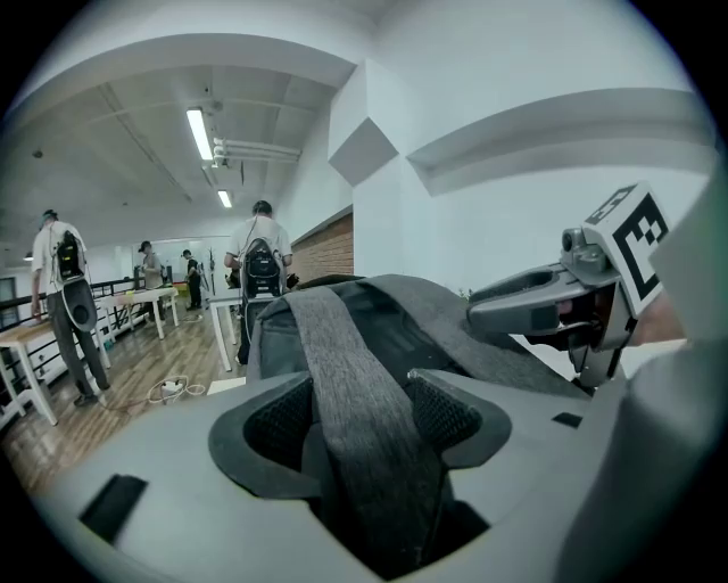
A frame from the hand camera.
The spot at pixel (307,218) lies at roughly 2.04 meters from the camera.
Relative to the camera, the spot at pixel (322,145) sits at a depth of 1.56 meters.
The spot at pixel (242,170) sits 2.71 meters from the camera.
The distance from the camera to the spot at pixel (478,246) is 0.59 meters.
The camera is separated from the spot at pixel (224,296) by 1.46 meters.
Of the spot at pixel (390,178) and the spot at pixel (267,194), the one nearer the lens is the spot at pixel (390,178).
